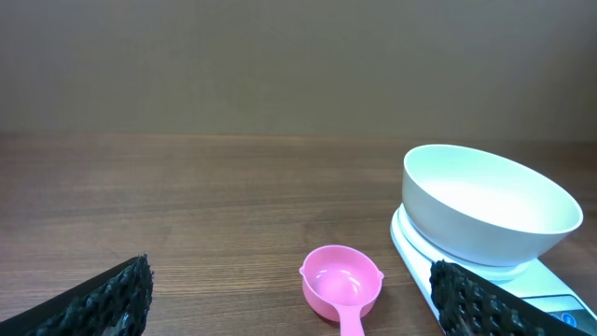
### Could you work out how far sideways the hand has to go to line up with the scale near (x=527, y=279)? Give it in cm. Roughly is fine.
Right by 24 centimeters.

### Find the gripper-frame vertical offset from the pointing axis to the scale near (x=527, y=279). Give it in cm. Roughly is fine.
Down by 17 centimeters.

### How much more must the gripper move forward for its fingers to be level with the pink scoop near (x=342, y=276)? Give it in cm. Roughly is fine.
16 centimeters.

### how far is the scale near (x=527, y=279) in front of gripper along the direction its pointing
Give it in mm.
157 millimeters.

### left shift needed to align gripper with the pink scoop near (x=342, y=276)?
No.

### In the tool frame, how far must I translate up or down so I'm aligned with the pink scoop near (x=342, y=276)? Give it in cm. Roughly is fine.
Down by 16 centimeters.

